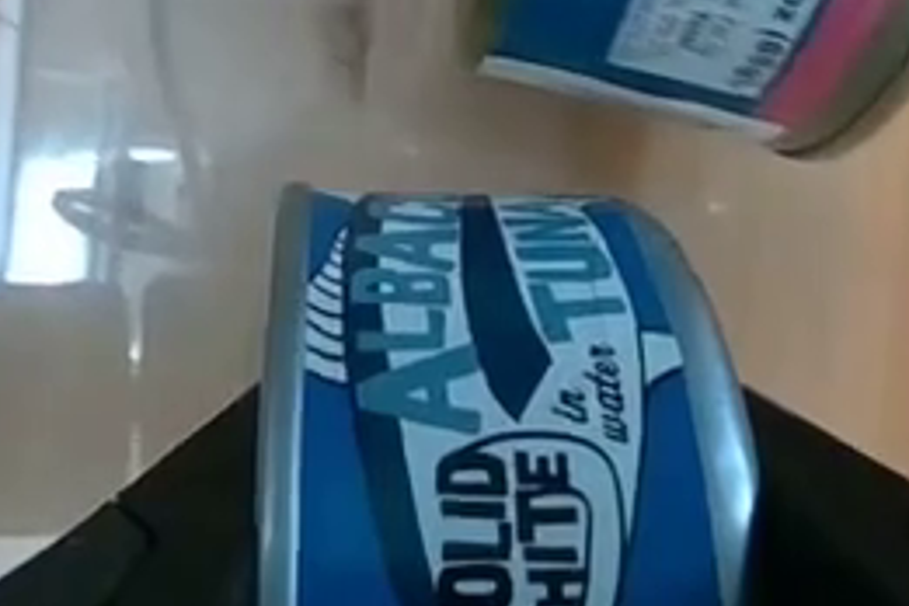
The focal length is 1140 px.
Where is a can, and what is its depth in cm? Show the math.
Pixel: (510, 475)
Edge pixels: (261, 520), (745, 534)
Size in the image = √((745 − 261)² + (534 − 520)²) = 484 px
Real size ≈ 3.2 cm
Distance from the camera = focal length × real size ÷ size in the image = 1140 × 3.2 ÷ 484 = 7.5 cm
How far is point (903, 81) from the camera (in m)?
0.112
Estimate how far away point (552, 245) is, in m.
0.090
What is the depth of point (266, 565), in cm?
7.2
